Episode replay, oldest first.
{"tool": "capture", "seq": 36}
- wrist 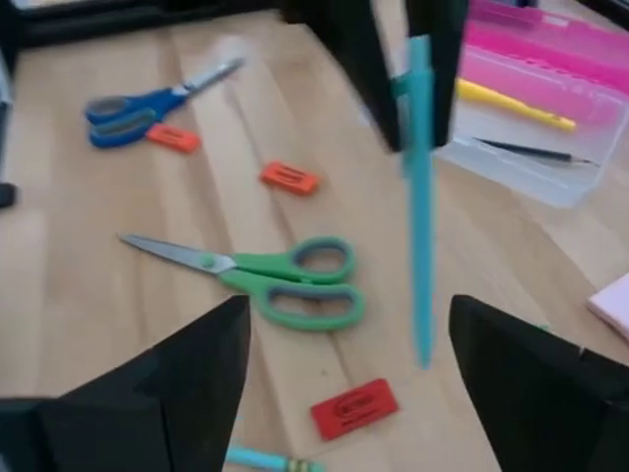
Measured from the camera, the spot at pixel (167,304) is 29.1 centimeters away.
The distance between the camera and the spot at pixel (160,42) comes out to 52.0 centimeters.
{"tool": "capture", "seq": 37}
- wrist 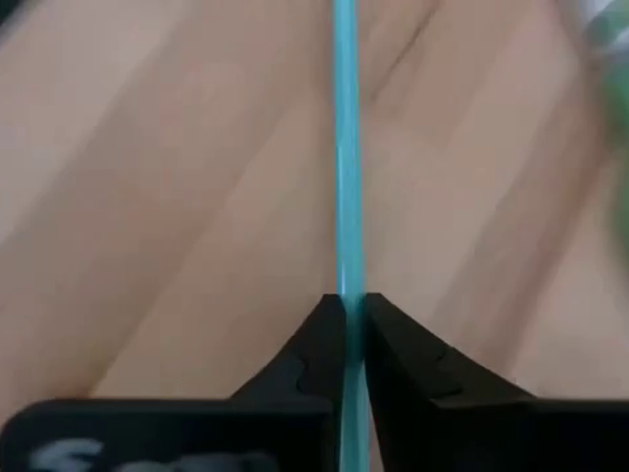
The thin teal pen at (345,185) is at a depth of 12.4 centimeters.
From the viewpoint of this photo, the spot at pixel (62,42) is 13.3 centimeters away.
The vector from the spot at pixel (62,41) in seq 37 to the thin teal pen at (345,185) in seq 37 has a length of 10.2 centimeters.
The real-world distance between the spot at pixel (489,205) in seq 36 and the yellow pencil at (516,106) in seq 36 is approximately 12.8 centimeters.
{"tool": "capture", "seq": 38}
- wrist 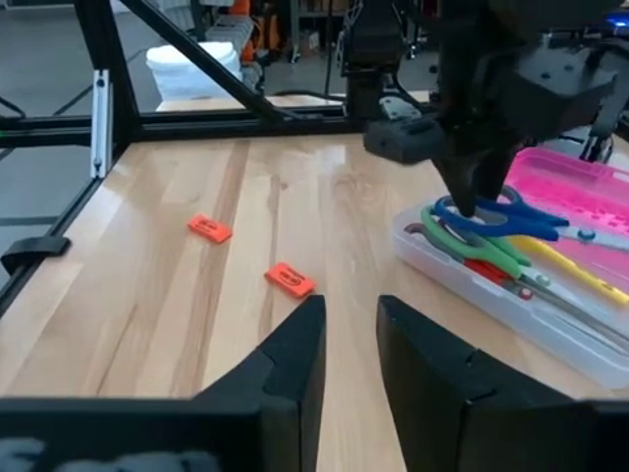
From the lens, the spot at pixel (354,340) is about 32.4 centimeters away.
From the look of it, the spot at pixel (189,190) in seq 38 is 51.5 centimeters from the camera.
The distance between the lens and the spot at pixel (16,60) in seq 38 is 383.5 centimeters.
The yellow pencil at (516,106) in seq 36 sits 41.0 centimeters from the camera.
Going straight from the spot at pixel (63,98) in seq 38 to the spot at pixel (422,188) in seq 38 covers 337.5 centimeters.
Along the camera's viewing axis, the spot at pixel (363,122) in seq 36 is 41.2 centimeters out.
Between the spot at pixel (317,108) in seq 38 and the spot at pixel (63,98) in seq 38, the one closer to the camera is the spot at pixel (317,108) in seq 38.
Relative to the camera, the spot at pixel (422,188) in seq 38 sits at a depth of 50.7 centimeters.
